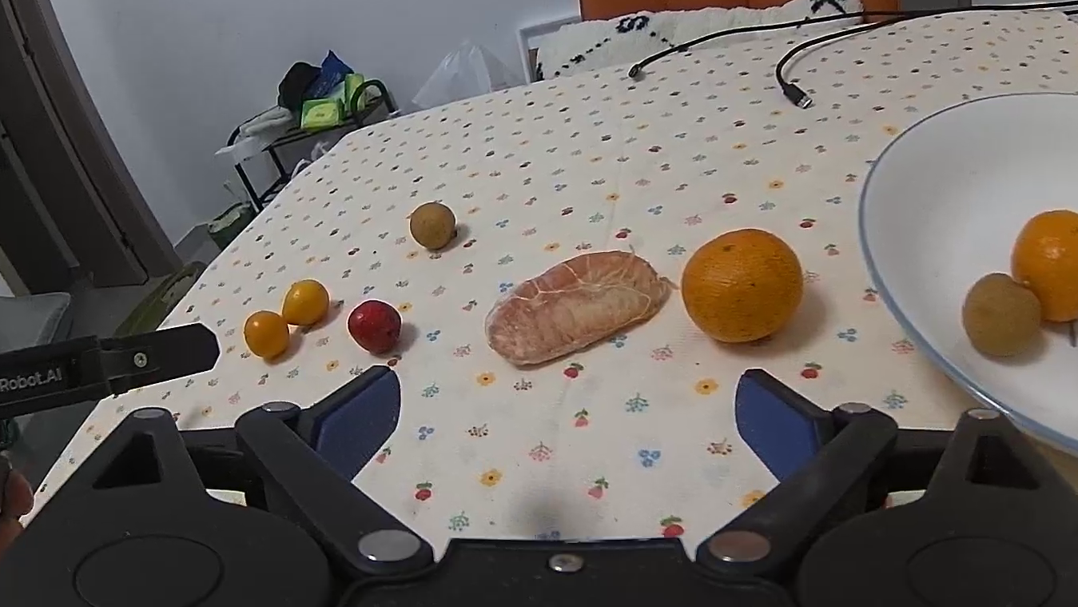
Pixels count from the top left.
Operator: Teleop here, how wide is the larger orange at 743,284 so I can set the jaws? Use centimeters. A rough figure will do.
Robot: 4 cm.
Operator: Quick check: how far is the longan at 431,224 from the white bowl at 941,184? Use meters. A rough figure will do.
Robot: 0.26 m.
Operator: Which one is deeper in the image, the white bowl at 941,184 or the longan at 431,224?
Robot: The longan.
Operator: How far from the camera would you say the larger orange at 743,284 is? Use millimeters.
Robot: 193 mm.
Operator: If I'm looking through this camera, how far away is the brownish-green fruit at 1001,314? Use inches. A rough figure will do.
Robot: 6 in.
